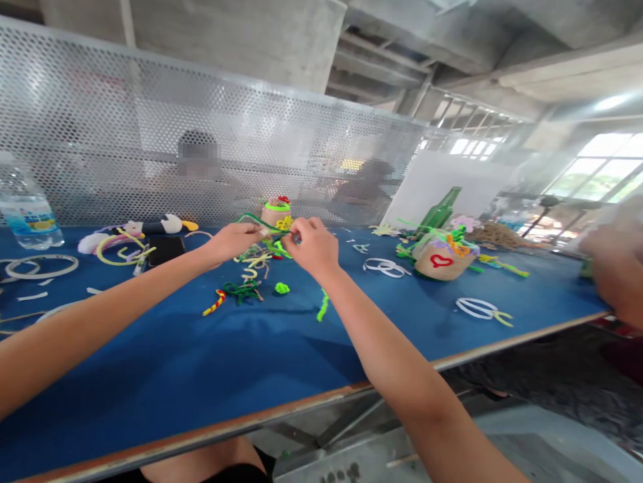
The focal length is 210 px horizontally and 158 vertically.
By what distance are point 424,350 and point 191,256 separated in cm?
37.2

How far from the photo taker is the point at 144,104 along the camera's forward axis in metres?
2.797

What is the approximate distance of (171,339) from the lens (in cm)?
22.7

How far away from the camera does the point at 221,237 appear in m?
0.251

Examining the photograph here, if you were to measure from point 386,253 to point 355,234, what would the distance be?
189 mm

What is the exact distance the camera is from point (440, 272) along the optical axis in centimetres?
57.4

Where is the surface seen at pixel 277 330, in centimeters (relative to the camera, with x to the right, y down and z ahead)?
(-6.3, 17.1, 29.8)

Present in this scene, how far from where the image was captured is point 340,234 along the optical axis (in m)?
0.842

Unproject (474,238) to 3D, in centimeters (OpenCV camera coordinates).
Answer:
(67.4, -1.8, 116.8)

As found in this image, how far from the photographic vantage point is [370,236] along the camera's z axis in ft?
2.933

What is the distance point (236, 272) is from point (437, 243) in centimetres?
47.6

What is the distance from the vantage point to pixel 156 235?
0.513 metres

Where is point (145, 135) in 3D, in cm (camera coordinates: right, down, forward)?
(-312.6, -254.1, 324.3)

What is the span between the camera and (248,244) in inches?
10.95

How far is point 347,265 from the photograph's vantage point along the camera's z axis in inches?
22.41
